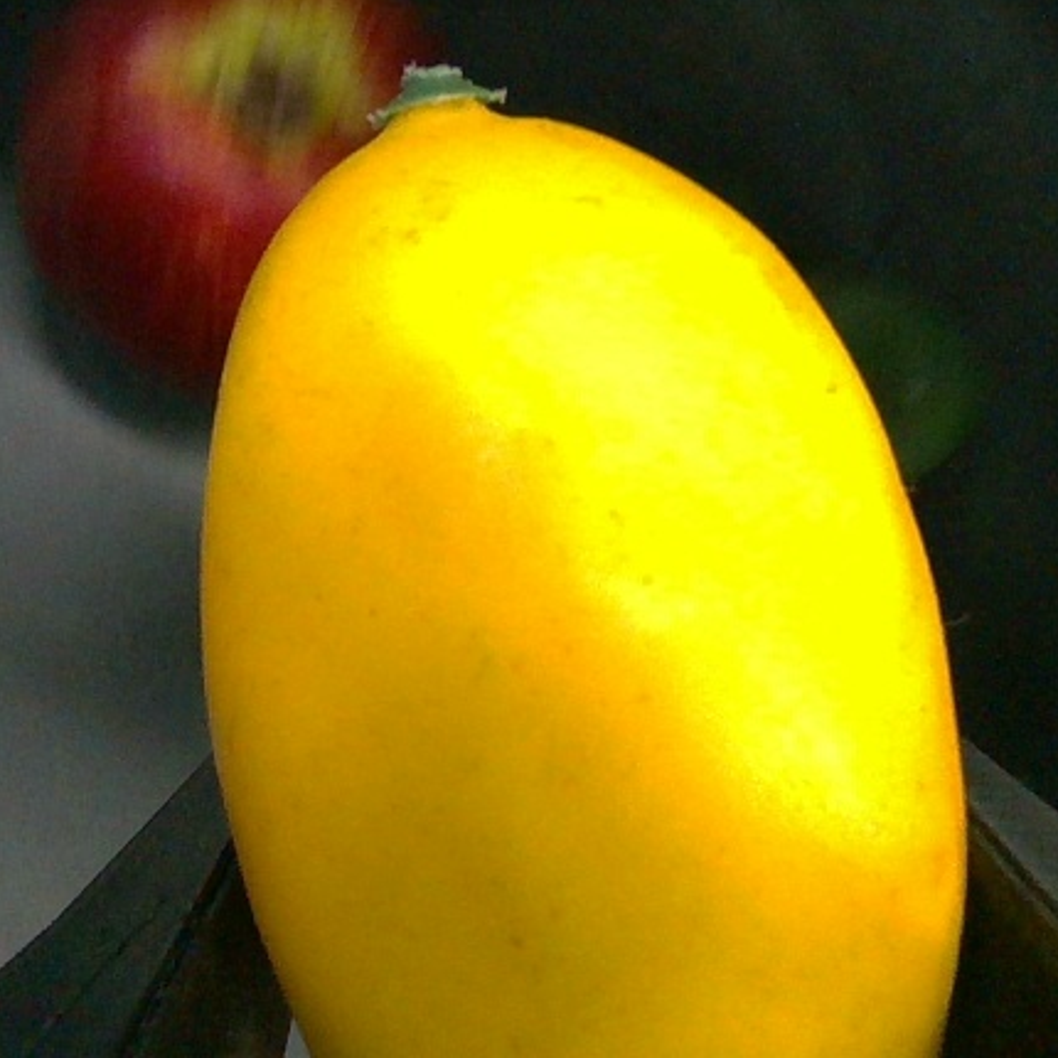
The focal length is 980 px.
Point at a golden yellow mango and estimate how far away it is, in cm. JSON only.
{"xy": [586, 618], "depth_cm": 6.0}
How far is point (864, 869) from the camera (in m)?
0.061
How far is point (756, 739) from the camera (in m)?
0.060
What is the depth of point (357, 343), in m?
0.066
